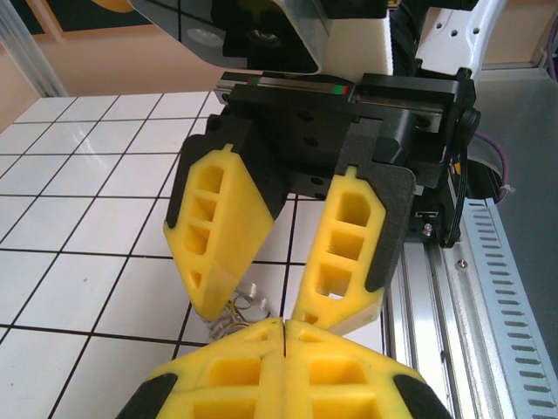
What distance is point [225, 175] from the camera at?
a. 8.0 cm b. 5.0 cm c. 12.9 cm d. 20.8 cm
c
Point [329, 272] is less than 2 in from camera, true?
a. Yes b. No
b
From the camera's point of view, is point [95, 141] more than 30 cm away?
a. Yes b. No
a
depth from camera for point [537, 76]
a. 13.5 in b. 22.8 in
b
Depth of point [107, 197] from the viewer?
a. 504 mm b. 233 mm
a
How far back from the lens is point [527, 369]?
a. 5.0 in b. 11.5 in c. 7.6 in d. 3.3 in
b
